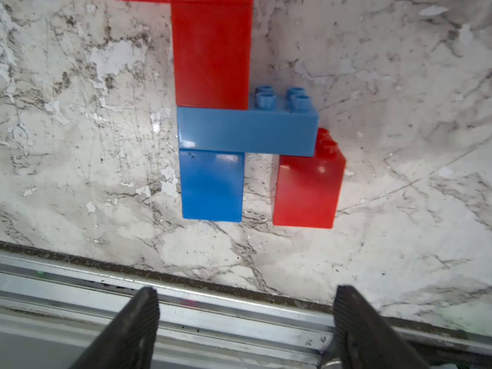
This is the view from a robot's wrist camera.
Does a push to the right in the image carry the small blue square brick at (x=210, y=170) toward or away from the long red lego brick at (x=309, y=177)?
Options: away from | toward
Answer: toward
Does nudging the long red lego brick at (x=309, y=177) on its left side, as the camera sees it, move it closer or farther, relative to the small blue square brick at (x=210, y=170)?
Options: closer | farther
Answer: farther
